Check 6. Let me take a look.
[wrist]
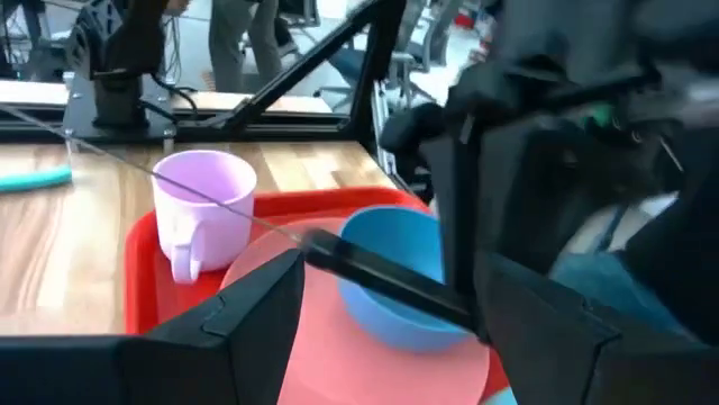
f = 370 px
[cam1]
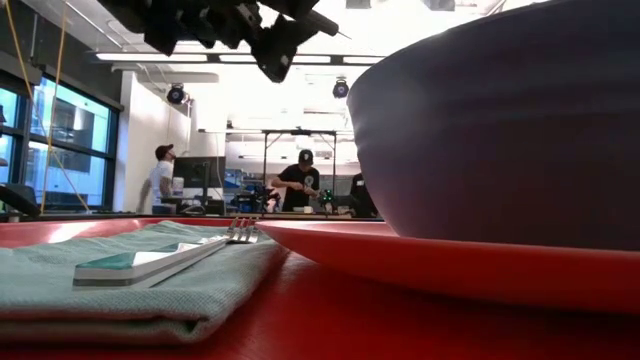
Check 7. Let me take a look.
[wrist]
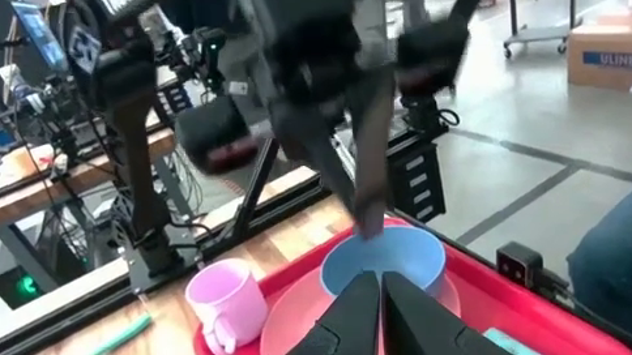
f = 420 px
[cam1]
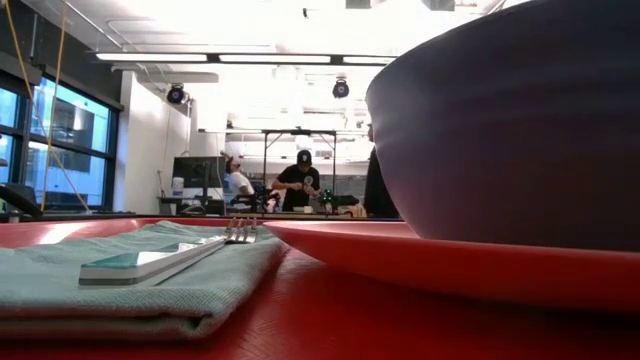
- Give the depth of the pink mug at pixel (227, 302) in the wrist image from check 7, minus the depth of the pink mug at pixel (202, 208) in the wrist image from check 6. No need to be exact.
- 22 cm
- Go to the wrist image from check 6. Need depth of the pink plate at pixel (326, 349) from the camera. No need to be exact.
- 31 cm
